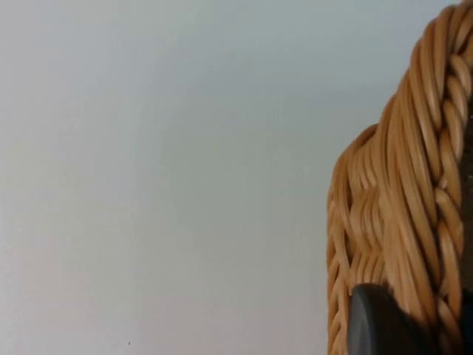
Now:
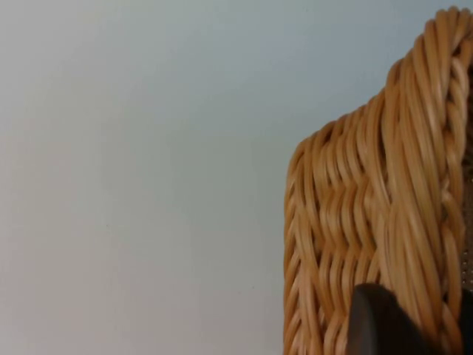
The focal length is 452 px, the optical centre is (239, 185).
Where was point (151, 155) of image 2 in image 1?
[296, 73]
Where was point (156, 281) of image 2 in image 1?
[311, 218]
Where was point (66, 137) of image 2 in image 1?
[202, 62]
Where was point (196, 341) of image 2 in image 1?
hidden
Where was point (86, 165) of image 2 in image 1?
[225, 92]
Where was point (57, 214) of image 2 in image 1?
[200, 149]
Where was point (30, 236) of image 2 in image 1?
[176, 173]
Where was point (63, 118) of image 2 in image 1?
[197, 42]
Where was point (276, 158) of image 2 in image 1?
hidden
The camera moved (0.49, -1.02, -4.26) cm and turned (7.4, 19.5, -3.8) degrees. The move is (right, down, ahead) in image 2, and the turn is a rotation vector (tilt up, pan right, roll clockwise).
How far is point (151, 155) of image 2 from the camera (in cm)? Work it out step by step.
In image 1: (296, 73)
Lens distortion: small
Corrected for the turn = (296, 73) rotated by (-7.4, -19.5, 3.8) degrees = (146, 132)
Disparity in y = 132 − 155 = -23 px
Pixels from centre = 132 − 185 = -53 px
Depth = (focal length × move down − pixels from centre × move ahead) ÷ disparity = (452 × (-1.02) − (-53) × (-4.26)) ÷ (-23) = (-461.04 − 225.78) ÷ (-23) = -686.82 ÷ (-23) = 29.9 cm
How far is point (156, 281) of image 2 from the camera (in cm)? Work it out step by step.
In image 1: (311, 218)
Lens distortion: small
Corrected for the turn = (311, 218) rotated by (-7.4, -19.5, 3.8) degrees = (151, 278)
Disparity in x = 151 − 156 = -5 px, too small to triangulate
Depth by eye ≈ 29.3 cm
